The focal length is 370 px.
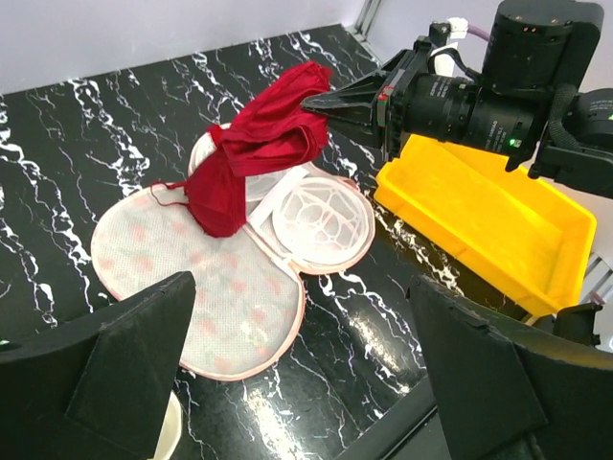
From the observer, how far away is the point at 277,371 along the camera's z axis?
1.580 ft

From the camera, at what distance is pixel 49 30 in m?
0.541

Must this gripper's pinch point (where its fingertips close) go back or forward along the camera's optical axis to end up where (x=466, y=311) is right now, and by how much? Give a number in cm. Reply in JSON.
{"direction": "back", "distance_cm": 4.8}

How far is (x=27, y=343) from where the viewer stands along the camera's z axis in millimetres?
76

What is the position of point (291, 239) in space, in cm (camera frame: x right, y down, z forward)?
(-2.4, 0.8, 55.8)

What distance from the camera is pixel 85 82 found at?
62.0 centimetres

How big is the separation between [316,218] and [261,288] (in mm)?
148

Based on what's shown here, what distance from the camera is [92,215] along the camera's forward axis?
0.517m

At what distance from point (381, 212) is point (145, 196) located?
0.380 metres

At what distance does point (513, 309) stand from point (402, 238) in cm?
22.0

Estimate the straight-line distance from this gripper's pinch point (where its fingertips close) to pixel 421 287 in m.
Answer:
0.045

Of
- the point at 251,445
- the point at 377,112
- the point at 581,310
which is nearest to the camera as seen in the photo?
the point at 377,112

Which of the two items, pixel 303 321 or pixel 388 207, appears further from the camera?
pixel 388 207

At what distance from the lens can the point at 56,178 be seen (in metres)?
0.529

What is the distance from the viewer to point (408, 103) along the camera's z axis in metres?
0.330

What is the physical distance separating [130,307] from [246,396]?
0.400 m

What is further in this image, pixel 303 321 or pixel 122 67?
pixel 122 67

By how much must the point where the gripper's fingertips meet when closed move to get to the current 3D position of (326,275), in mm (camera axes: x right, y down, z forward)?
(29, 44, 414)

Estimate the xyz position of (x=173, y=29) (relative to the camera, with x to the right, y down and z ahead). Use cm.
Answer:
(-23.7, -36.2, 65.5)

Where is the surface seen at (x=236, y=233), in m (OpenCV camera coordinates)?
(-0.105, 0.000, 0.547)

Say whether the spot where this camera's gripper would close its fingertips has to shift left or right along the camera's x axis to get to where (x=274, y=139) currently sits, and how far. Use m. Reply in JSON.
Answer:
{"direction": "left", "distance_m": 0.031}

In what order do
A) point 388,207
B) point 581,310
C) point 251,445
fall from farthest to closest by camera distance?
point 388,207 → point 581,310 → point 251,445

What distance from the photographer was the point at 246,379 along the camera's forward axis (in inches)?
18.45

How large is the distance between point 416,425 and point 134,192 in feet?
1.690

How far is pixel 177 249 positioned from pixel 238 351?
16.4 cm

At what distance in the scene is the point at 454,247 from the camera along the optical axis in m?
0.614

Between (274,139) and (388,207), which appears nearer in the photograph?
(274,139)
